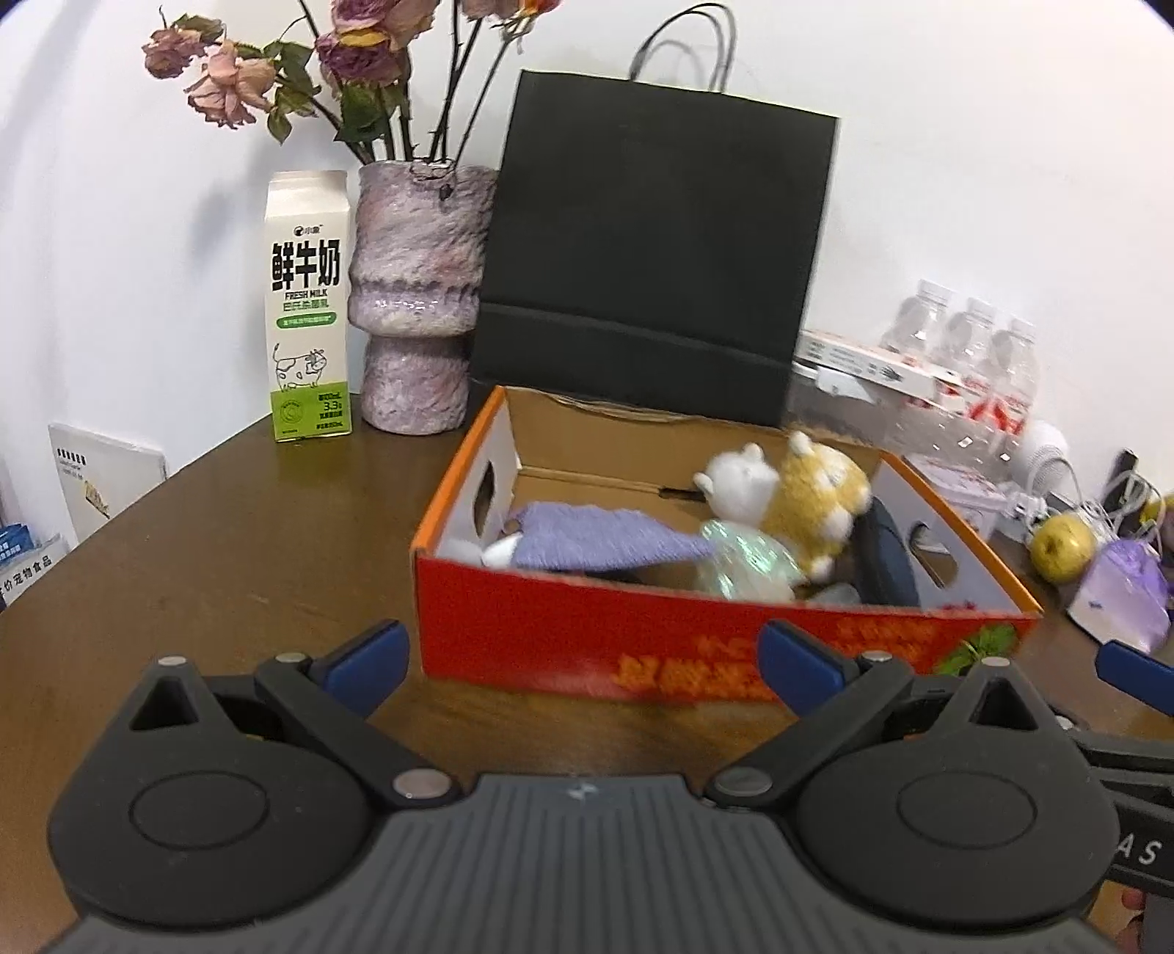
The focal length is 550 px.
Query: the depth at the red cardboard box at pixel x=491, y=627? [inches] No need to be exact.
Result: about 8 inches
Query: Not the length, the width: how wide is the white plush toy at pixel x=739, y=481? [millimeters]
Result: about 51 millimeters
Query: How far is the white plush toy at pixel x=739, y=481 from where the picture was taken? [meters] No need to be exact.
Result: about 0.36 meters
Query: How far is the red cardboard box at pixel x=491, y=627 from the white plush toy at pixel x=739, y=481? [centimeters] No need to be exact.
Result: about 21 centimeters
